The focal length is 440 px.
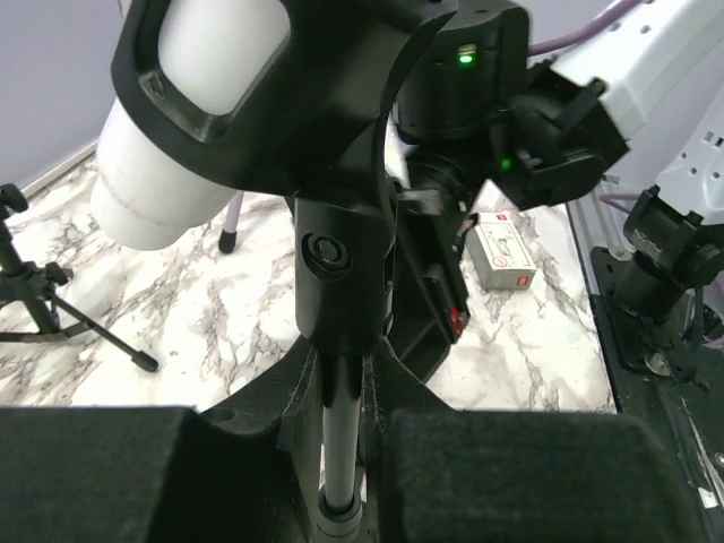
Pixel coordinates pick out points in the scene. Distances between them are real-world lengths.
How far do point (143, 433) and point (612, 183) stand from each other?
2.718 feet

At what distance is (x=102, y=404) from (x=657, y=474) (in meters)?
0.43

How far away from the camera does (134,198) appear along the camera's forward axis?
95 mm

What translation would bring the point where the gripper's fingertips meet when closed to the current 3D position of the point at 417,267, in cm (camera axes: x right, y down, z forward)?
(3.2, -2.3, 6.6)

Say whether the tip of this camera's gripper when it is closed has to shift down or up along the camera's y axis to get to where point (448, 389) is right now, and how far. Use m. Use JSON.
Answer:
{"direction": "down", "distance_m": 0.086}

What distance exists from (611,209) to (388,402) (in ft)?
2.32

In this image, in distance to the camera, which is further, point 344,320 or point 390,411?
point 344,320

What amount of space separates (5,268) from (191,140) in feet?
1.18

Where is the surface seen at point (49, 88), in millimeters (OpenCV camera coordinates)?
(-434, -258, 600)

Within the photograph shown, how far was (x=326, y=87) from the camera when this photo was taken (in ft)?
0.23

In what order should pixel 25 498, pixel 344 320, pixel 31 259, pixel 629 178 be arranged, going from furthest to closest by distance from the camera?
pixel 629 178 > pixel 31 259 > pixel 344 320 > pixel 25 498

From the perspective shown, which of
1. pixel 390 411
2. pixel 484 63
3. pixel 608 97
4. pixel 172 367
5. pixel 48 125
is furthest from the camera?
pixel 48 125

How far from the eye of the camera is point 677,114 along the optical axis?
0.64m

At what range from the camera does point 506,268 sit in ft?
1.63

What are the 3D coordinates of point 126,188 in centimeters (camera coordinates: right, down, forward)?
(-5.1, -1.9, 9.4)

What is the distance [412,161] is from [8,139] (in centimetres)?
57.8

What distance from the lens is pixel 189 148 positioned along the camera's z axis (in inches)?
3.05

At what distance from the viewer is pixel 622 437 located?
0.03 m

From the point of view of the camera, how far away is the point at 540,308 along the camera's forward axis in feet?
1.65

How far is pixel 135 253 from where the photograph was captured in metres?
0.51

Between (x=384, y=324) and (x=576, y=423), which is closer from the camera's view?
(x=576, y=423)

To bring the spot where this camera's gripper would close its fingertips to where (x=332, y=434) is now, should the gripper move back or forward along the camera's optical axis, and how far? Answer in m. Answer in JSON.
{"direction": "back", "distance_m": 0.021}

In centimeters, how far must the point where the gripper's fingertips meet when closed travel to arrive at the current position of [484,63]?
16.1

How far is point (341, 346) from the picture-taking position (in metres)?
0.11

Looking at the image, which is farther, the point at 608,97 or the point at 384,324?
the point at 608,97

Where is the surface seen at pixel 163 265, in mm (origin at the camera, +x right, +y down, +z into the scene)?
(-227, -13, 496)
